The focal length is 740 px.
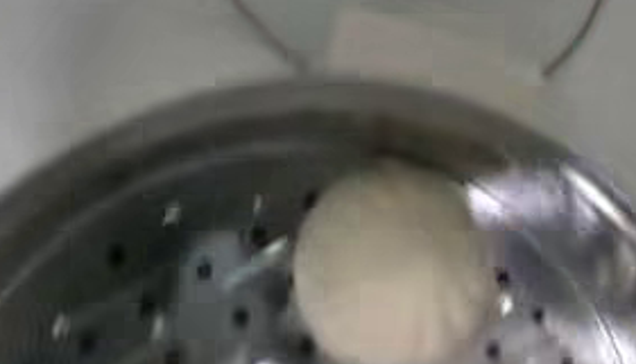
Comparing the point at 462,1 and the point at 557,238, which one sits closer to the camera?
the point at 557,238

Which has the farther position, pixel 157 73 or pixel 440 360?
pixel 157 73

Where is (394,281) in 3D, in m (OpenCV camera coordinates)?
(0.029, 0.037, 0.274)

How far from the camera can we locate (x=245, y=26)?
45.9cm

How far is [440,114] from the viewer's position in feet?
0.784

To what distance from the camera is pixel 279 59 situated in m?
0.457

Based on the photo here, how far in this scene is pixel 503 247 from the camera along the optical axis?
28.5 centimetres

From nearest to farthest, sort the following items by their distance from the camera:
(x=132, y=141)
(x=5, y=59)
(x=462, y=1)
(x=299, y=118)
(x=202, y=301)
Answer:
(x=132, y=141)
(x=299, y=118)
(x=202, y=301)
(x=5, y=59)
(x=462, y=1)

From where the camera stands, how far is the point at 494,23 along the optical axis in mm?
482

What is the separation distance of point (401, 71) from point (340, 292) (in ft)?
0.280

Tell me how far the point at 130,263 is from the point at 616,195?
0.579 ft

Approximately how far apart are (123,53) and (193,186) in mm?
187

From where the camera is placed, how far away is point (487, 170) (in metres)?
0.263

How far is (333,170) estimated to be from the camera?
0.968 ft

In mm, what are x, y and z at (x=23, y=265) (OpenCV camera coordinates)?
(-99, 29, 257)

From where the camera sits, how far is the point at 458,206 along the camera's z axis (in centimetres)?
28.0

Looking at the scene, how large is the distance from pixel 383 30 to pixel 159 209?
108 millimetres

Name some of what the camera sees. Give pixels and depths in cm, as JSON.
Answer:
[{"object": "white table", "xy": [19, 26], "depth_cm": 44.2}]
